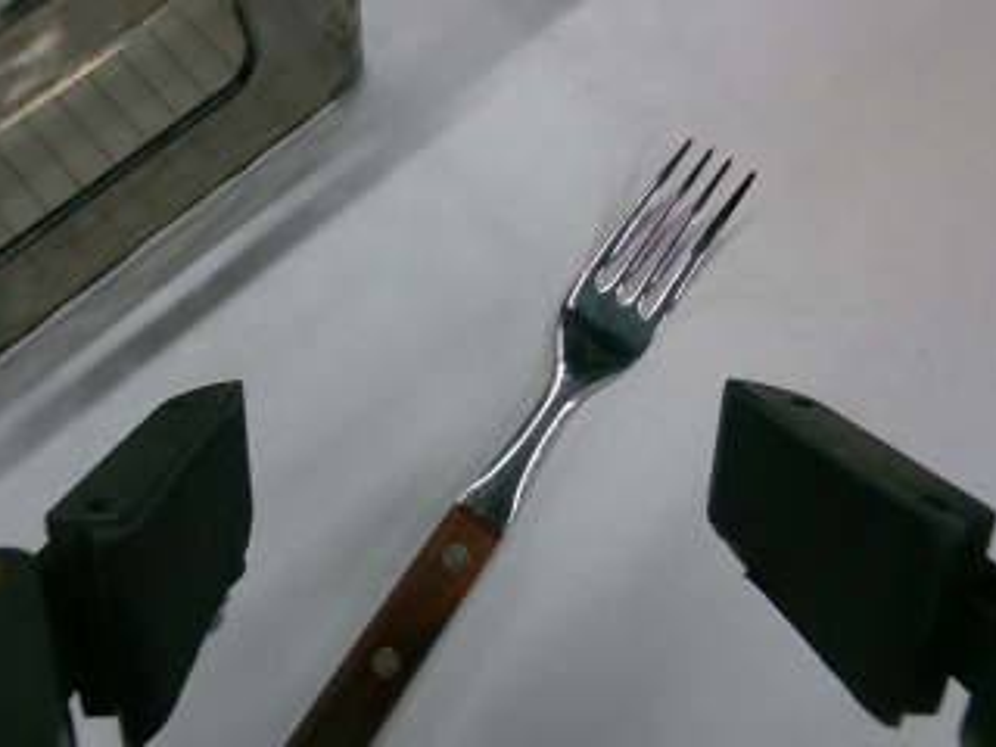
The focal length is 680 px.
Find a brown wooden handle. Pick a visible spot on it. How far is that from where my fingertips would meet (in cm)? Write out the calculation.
Where the fingertips would meet: at (486, 418), depth: about 11.4 cm
Brown wooden handle: at (378, 670), depth: about 14.5 cm
Forward = object depth - fingertip depth = 14.5 - 11.4 = 3.1 cm
Right of the fingertips: about -2.1 cm
Down from the fingertips: about 5.7 cm
Total distance = sqrt(forward^2 + right^2 + down^2) = sqrt(3.1^2 + (-2.1)^2 + 5.7^2) = 6.8 cm
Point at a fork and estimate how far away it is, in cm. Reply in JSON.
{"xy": [633, 281], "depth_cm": 17.4}
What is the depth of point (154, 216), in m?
0.162
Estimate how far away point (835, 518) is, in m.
0.076
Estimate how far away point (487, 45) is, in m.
0.188
